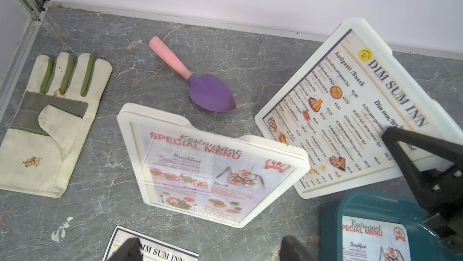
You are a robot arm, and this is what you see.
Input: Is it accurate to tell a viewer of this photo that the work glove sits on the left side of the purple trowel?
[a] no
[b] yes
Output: b
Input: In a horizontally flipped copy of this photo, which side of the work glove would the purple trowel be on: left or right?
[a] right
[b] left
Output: b
